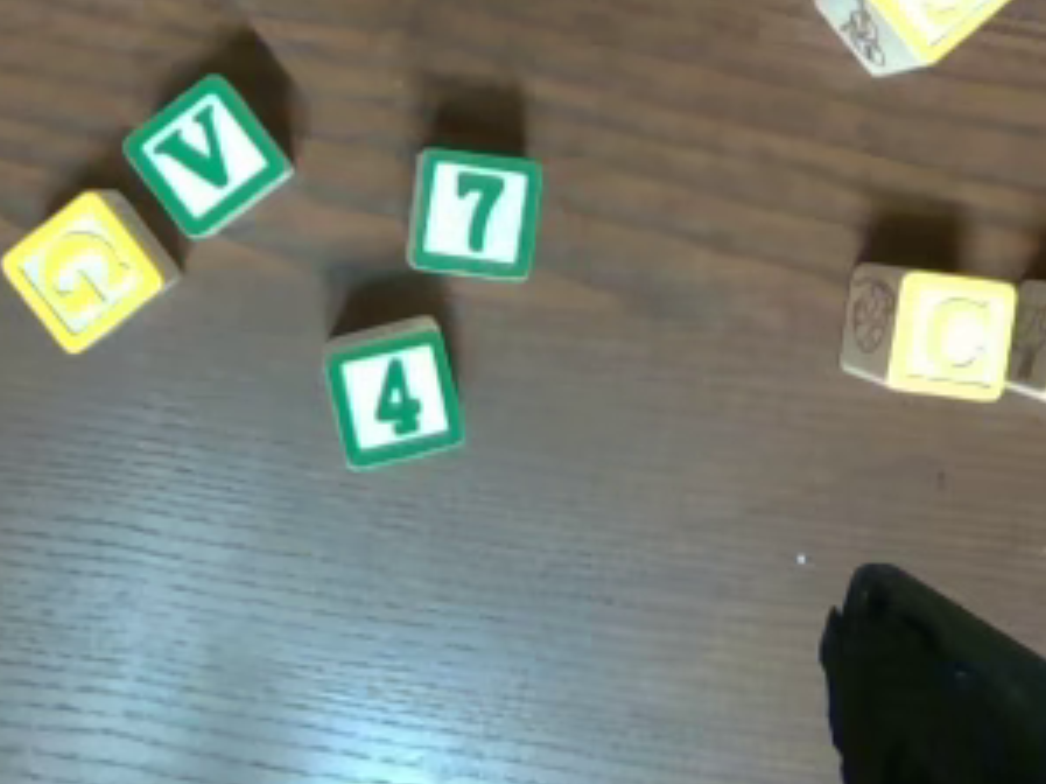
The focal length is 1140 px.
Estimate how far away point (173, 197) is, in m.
0.28
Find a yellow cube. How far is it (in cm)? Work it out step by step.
Pixel: (92, 267)
Opposite edges: (35, 309), (146, 224)
Size in pixels = √((146 - 35)² + (309 - 224)²) = 140 px
Physical size ≈ 3.4 cm
Distance = focal length × physical size / size in pixels = 1140 × 3.4 / 140 = 27.7 cm
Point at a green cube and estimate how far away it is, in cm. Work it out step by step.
Pixel: (208, 159)
Opposite edges: (156, 198), (257, 118)
Size in pixels = √((257 - 156)² + (198 - 118)²) = 129 px
Physical size ≈ 3.2 cm
Distance = focal length × physical size / size in pixels = 1140 × 3.2 / 129 = 28.3 cm
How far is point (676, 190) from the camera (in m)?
0.31
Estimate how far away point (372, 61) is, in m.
0.31
